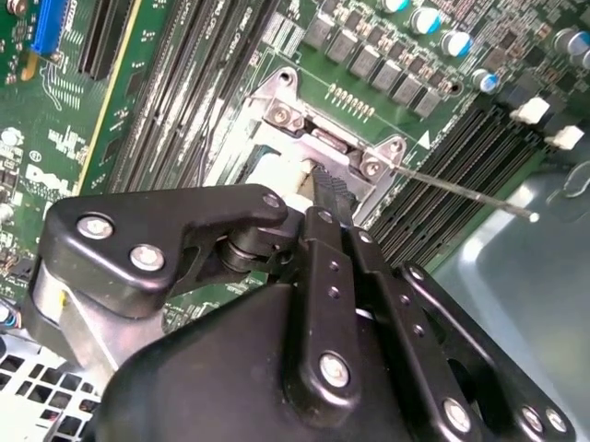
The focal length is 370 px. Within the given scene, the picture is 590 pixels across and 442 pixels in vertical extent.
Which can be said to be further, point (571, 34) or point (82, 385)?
point (82, 385)

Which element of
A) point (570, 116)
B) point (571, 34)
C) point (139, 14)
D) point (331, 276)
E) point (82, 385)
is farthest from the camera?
point (82, 385)

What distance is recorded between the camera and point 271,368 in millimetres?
65

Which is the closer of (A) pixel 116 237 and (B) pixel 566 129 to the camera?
(A) pixel 116 237

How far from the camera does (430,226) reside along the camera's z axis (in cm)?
18.0

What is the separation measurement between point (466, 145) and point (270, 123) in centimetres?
8.5

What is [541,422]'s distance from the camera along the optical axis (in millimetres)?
79

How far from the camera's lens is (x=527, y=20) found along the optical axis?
0.444ft

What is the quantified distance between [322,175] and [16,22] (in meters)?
0.119

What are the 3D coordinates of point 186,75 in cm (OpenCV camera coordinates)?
(-4.2, -5.7, 14.4)

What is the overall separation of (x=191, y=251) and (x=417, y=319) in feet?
0.194

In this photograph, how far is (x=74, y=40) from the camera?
0.461 feet

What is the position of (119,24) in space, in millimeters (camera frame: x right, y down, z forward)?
(-64, -72, 134)

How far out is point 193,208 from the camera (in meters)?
0.090

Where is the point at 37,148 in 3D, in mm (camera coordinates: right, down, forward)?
(-116, -32, 164)

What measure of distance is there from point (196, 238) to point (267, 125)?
0.251ft

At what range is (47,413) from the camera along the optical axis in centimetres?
23.3

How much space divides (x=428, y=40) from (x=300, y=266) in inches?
4.13

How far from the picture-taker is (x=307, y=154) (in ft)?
0.514

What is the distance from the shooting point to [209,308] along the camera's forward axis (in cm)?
21.5

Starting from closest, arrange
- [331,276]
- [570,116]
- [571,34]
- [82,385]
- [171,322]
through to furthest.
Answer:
1. [331,276]
2. [571,34]
3. [570,116]
4. [171,322]
5. [82,385]

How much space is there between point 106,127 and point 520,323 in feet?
0.577

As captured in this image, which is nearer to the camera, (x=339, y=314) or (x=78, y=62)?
(x=339, y=314)
